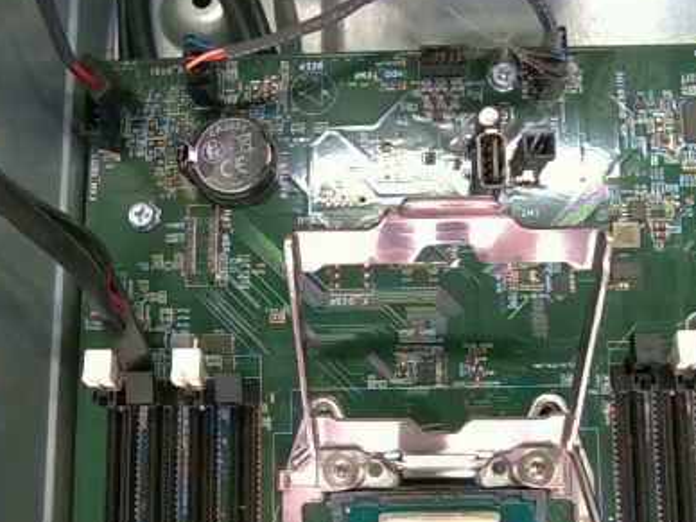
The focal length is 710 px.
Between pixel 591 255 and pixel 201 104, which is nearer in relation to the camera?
pixel 591 255

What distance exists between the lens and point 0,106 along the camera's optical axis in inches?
6.23

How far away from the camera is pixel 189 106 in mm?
194

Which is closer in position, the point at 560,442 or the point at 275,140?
the point at 560,442

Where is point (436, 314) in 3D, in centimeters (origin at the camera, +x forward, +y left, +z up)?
(17.8, -2.3, -1.4)

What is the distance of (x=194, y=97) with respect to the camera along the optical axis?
0.620 feet

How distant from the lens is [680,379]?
0.535 feet

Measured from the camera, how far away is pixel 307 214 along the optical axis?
186 mm

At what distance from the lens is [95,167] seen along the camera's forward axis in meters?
0.192

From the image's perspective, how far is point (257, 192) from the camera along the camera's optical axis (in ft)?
0.608

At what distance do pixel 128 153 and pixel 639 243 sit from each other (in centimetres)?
13.5

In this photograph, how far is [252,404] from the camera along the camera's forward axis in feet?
0.573

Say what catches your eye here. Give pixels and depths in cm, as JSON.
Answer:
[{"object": "cpu cover", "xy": [442, 228], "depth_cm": 12.9}]

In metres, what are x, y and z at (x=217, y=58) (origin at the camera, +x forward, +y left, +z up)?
(0.177, 0.031, 0.049)

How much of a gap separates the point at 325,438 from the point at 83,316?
0.070 metres

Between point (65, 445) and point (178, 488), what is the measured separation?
3.0 cm

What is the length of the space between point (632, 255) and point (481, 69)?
63mm

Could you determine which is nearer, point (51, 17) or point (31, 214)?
point (31, 214)
